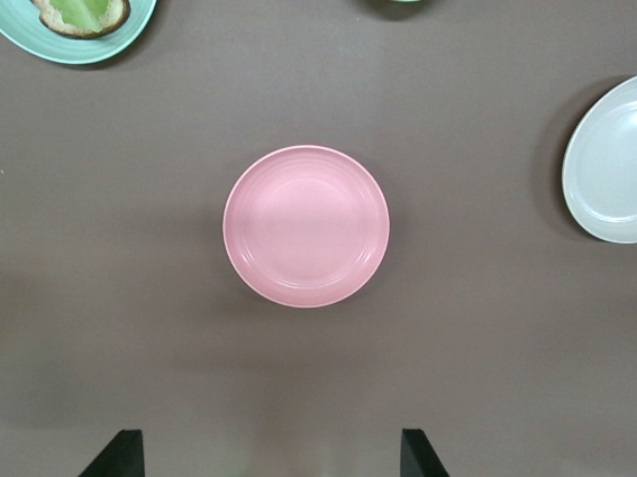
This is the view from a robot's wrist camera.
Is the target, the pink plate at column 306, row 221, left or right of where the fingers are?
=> right
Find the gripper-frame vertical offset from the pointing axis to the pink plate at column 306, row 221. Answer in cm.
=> up: 9.4 centimeters
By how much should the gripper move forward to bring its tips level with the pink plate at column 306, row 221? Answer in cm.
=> 38.0 centimeters
